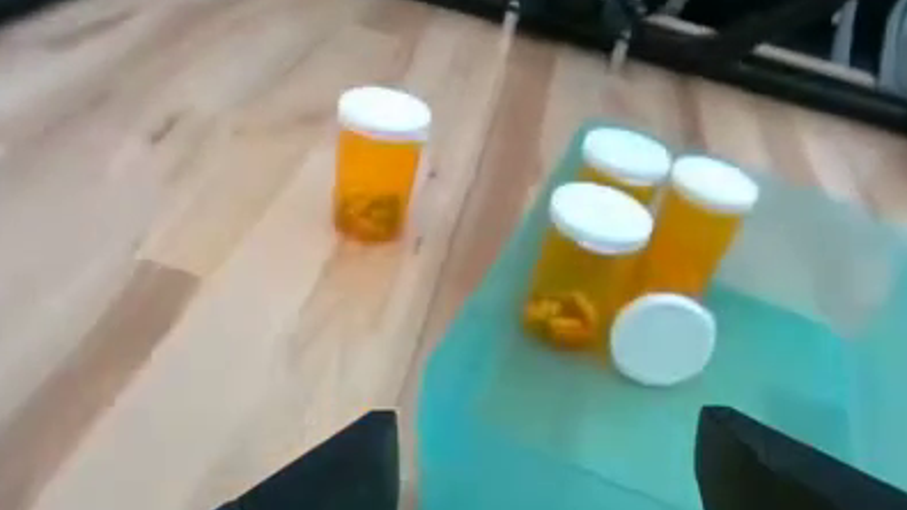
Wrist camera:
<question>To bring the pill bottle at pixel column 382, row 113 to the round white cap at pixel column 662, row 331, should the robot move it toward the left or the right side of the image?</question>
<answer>right</answer>
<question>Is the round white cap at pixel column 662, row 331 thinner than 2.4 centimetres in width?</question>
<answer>Nope.</answer>
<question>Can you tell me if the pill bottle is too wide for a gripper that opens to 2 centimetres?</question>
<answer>Yep.</answer>
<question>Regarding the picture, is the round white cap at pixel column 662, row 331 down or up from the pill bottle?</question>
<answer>down</answer>
